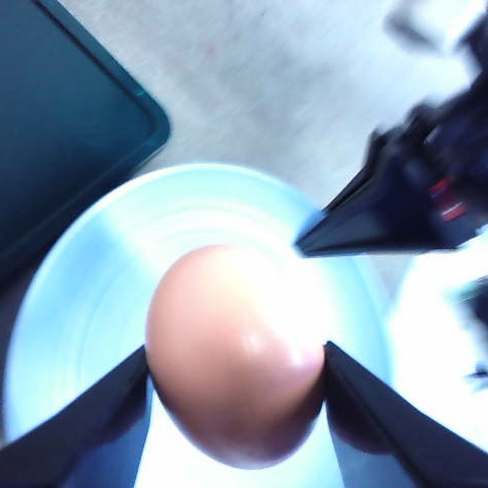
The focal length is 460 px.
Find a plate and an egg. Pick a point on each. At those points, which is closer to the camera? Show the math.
Plate: at (81, 319), depth ≈ 25.0 cm
Egg: at (235, 361), depth ≈ 10.0 cm
Compare the depths: 10.0 < 25.0
Closer to the camera: egg
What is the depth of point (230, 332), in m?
0.102
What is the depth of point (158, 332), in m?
0.110
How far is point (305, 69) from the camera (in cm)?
44.5
